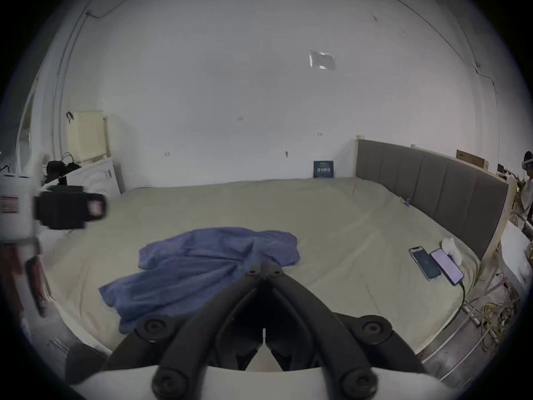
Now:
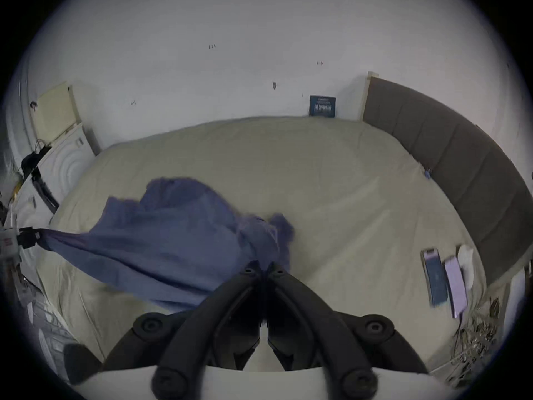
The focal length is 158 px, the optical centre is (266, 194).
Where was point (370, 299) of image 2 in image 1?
[378, 274]
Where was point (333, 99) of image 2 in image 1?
[331, 162]
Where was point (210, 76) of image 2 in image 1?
[236, 144]
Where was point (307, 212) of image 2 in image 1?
[325, 234]
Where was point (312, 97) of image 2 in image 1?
[315, 162]
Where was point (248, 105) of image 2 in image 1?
[265, 169]
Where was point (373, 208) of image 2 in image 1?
[368, 228]
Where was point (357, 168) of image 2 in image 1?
[354, 208]
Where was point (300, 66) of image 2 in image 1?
[305, 137]
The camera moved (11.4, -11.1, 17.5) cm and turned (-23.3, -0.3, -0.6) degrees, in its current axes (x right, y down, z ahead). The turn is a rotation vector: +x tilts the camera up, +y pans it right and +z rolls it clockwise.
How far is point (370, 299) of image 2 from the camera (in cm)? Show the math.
Same point in image 1: (378, 274)
Lens distortion: too large to triangulate
Estimated depth ≈ 19.9 cm
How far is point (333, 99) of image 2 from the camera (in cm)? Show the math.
Same point in image 1: (331, 162)
Lens distortion: too large to triangulate
Estimated depth ≈ 84.0 cm
